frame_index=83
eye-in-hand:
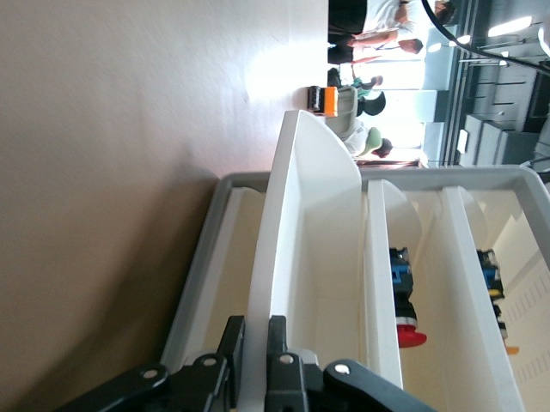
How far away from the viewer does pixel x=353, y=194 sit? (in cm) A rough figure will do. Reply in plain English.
Looks like 29 cm.

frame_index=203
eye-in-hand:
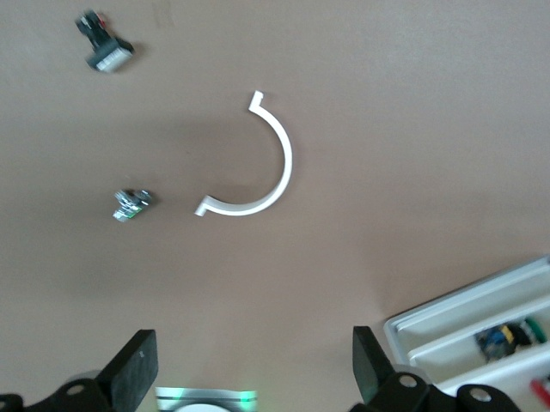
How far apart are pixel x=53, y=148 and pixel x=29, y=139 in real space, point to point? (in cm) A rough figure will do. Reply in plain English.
It's about 3 cm.

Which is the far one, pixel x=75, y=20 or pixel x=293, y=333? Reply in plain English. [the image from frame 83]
The farther one is pixel x=293, y=333.

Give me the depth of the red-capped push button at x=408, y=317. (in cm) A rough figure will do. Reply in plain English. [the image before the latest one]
25 cm.

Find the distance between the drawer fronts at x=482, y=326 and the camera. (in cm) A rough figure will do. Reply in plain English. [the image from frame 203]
Close to 46 cm.

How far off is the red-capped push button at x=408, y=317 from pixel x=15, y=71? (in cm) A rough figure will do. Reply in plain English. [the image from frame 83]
Roughly 27 cm.

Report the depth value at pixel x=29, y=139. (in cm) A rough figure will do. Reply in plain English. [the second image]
47 cm or so.

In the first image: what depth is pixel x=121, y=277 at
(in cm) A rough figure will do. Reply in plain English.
Pixel x=121, y=277 sits about 19 cm away.

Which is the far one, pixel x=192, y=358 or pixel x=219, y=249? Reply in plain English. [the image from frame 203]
My answer is pixel x=192, y=358.

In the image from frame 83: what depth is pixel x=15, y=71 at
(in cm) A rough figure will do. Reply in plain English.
13 cm, roughly.

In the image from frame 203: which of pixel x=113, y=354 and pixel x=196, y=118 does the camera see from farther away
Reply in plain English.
Pixel x=113, y=354, it's more distant.

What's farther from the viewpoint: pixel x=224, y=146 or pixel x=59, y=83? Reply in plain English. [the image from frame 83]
Pixel x=224, y=146 sits farther back.

